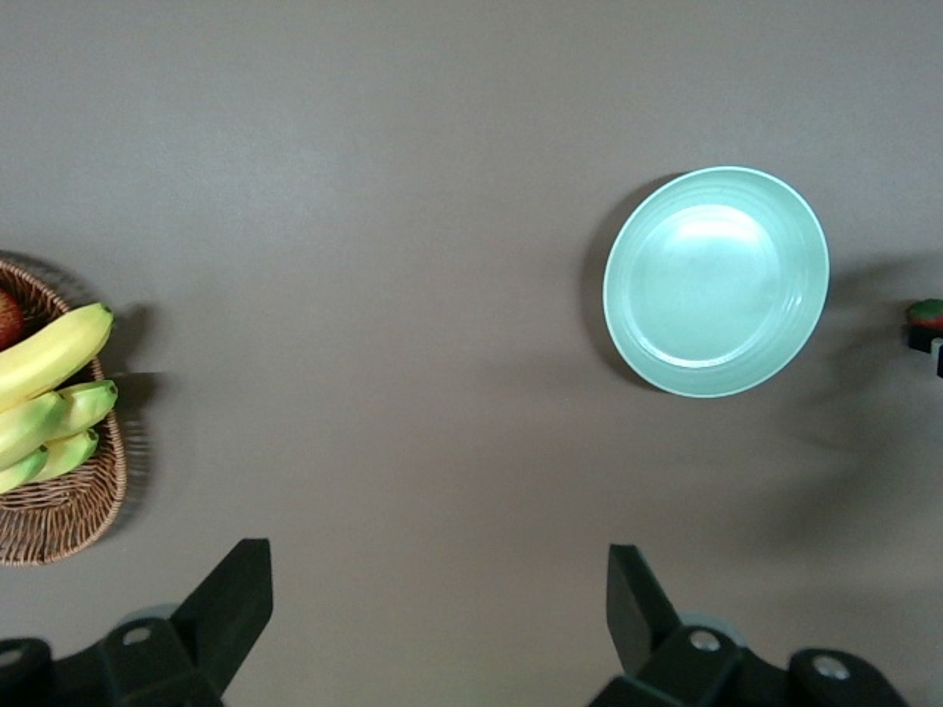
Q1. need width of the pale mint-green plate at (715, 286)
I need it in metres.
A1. About 0.195m.

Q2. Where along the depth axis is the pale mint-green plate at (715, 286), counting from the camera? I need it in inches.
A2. About 20.0in.

